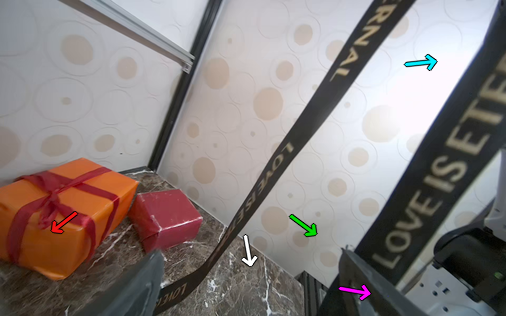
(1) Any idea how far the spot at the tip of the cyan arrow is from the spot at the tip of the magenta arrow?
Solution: Around 0.681 metres
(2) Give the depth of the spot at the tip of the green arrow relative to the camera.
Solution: Around 0.636 metres
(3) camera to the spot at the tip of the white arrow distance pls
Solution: Around 0.555 metres
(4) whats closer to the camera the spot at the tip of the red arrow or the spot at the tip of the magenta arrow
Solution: The spot at the tip of the magenta arrow
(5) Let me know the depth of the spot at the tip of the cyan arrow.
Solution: Around 0.482 metres
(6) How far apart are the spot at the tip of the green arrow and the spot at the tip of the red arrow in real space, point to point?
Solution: Around 0.665 metres
